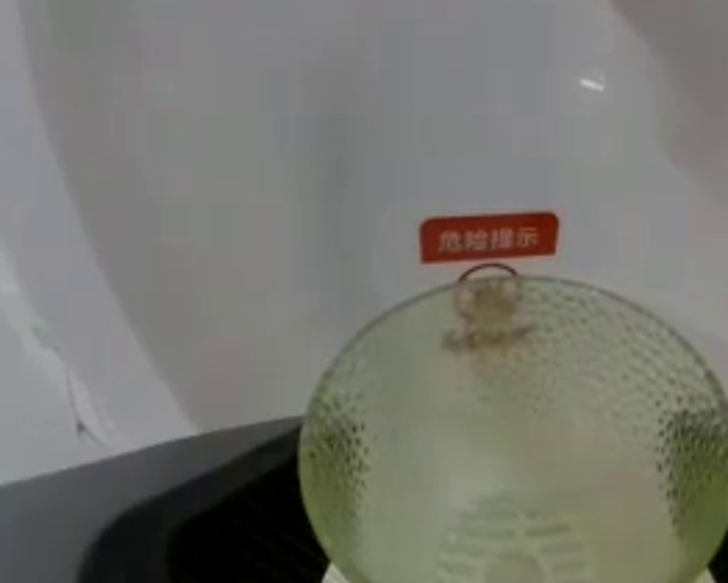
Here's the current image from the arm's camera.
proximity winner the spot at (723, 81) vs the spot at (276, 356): the spot at (723, 81)
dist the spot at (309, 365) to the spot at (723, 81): 14.4 cm
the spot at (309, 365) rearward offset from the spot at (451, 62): 5.1 cm
